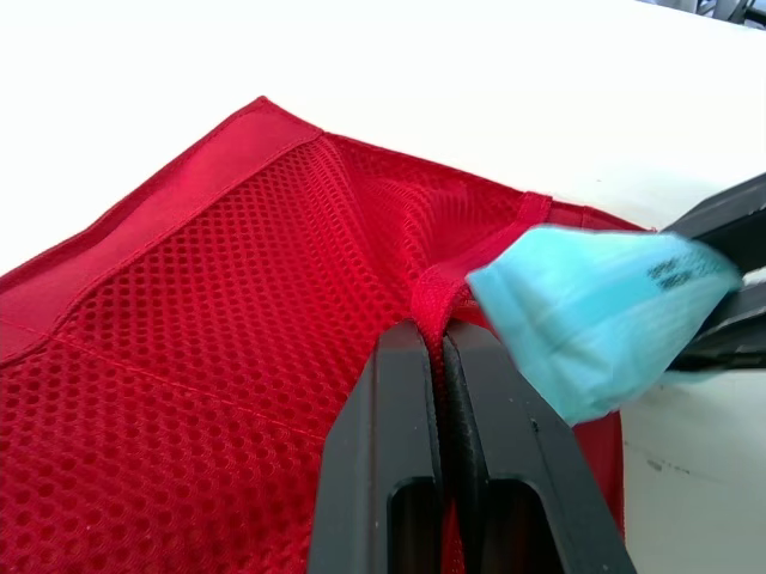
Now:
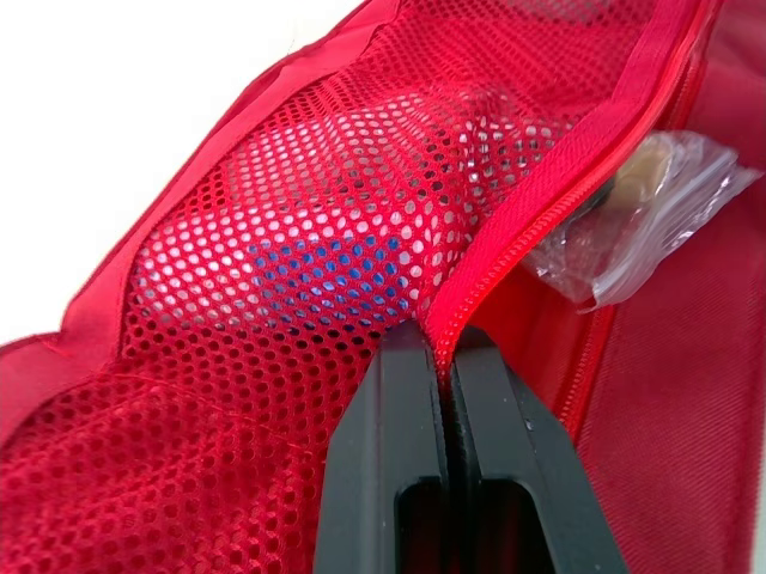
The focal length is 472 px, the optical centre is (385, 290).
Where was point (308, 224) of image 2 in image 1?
out of view
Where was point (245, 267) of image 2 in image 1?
out of view
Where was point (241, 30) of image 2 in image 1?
[43, 165]
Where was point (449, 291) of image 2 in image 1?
moved
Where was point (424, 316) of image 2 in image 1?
moved
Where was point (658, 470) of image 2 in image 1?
out of view
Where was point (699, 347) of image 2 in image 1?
out of view
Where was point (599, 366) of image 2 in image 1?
out of view
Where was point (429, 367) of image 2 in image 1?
on the gripper
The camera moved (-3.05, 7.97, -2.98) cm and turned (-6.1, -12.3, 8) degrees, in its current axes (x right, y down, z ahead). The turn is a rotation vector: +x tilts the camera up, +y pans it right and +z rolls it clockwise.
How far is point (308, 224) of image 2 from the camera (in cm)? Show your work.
Same point in image 1: out of view, so can't triangulate
Estimated depth ≈ 11.3 cm
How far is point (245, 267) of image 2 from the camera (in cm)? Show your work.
Same point in image 1: out of view, so can't triangulate
Estimated depth ≈ 11.5 cm
